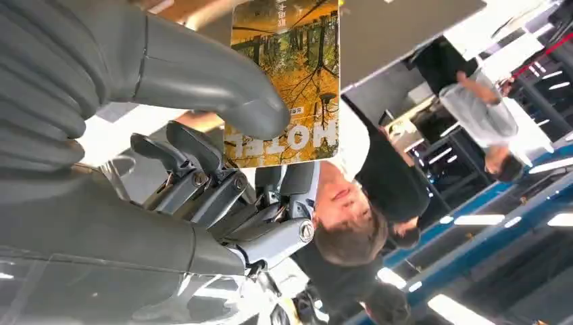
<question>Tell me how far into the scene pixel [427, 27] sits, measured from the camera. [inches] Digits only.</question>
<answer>15.3</answer>
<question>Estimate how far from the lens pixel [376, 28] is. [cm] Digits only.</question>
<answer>40.6</answer>
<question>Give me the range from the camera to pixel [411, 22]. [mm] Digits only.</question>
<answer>398</answer>
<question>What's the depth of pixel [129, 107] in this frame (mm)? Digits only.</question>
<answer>520</answer>
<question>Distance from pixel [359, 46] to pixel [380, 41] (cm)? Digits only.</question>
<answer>2.9</answer>
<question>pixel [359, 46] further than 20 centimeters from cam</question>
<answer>Yes.</answer>
